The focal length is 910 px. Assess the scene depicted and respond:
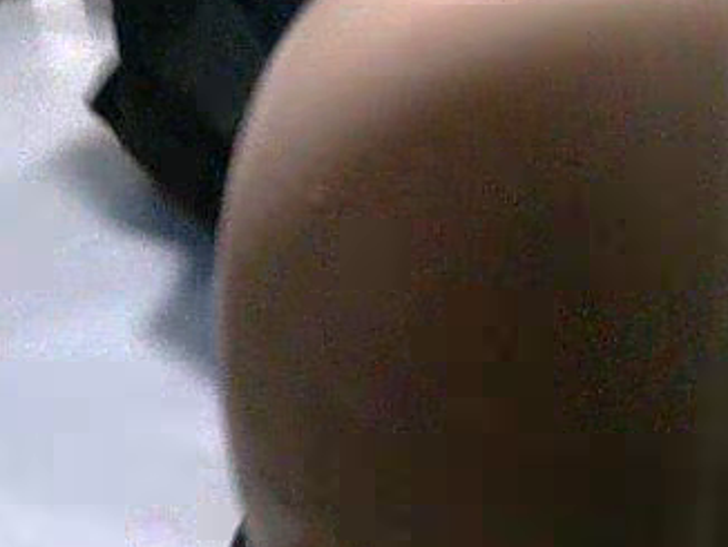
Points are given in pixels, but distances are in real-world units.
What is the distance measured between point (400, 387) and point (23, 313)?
0.213 m

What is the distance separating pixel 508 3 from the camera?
0.062m

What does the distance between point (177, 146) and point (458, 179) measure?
0.207m

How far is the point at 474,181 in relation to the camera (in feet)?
0.196

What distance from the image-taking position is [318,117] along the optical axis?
0.070 m

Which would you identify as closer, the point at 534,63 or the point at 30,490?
the point at 534,63

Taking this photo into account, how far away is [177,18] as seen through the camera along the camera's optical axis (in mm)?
232

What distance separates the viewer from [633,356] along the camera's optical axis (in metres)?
0.057

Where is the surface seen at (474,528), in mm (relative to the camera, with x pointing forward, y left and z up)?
(64, -8, -18)

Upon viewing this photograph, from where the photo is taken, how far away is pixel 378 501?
0.225 ft

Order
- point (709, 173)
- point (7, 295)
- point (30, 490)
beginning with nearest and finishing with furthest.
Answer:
1. point (709, 173)
2. point (30, 490)
3. point (7, 295)

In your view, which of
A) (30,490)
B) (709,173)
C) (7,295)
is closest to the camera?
(709,173)

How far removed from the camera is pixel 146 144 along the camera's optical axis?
0.901ft

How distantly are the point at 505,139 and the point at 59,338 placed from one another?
20.4 cm

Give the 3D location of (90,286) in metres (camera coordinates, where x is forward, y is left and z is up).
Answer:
(0.264, 0.078, -0.004)

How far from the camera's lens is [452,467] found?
0.064 metres

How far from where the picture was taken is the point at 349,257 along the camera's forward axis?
0.066 m

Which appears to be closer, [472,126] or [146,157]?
[472,126]

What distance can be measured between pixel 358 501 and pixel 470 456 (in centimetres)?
1.1

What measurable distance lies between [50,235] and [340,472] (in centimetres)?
25.2

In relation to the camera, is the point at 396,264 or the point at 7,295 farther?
the point at 7,295

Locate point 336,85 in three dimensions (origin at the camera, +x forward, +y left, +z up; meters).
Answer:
(0.069, 0.002, 0.014)

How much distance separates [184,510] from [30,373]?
72mm
